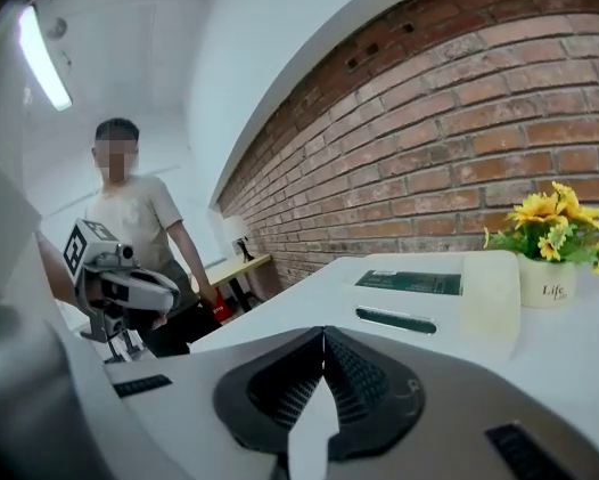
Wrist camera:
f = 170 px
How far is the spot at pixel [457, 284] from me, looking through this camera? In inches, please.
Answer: Approximately 5.9 inches.
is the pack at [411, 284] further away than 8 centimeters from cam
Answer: Yes.
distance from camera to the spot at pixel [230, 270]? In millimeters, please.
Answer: Approximately 1270 millimeters.
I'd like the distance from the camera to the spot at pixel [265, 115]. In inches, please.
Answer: Approximately 26.7 inches.
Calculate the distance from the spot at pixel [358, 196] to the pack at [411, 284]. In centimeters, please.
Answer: Approximately 40.0 centimeters.
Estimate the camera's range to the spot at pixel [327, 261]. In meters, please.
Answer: Approximately 0.783 meters.
